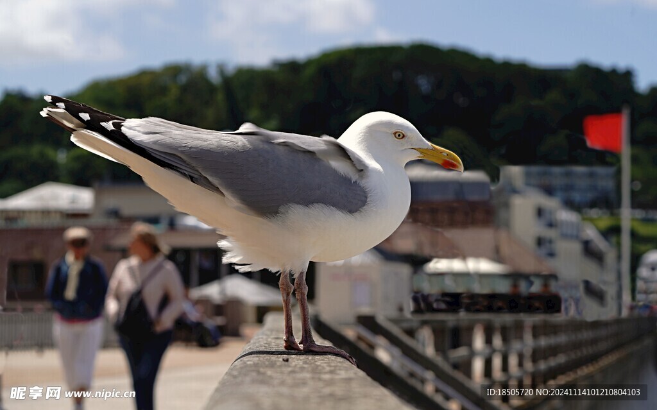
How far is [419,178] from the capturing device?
183 inches

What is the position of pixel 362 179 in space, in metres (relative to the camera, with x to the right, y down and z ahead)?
(0.12, -0.09, 3.20)

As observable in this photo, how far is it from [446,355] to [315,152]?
5085 mm

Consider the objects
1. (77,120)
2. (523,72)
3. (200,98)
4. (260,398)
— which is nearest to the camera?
(260,398)

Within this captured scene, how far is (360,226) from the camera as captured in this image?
3135 millimetres

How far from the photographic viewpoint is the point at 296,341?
3.50 meters

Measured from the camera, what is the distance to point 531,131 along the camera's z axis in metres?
5.84

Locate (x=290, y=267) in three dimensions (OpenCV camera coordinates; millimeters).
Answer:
(-131, 217, 3244)

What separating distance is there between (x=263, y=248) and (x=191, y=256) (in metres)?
41.5

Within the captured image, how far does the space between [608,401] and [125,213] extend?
4585 cm

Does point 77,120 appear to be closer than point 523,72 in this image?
Yes

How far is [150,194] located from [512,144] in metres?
51.5

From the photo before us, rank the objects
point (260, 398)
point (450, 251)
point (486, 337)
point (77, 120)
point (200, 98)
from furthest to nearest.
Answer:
1. point (200, 98)
2. point (486, 337)
3. point (450, 251)
4. point (77, 120)
5. point (260, 398)

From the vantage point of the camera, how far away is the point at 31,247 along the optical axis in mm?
35781

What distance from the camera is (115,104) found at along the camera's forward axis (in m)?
34.4

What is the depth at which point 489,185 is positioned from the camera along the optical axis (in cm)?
491

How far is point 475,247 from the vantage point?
5605mm

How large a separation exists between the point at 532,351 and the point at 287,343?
766cm

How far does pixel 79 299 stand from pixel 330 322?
10.5ft

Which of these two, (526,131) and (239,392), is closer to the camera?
(239,392)

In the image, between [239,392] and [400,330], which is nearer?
[239,392]

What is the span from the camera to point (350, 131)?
3430mm

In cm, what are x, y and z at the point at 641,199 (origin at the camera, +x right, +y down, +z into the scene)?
(507, -8, 1511)
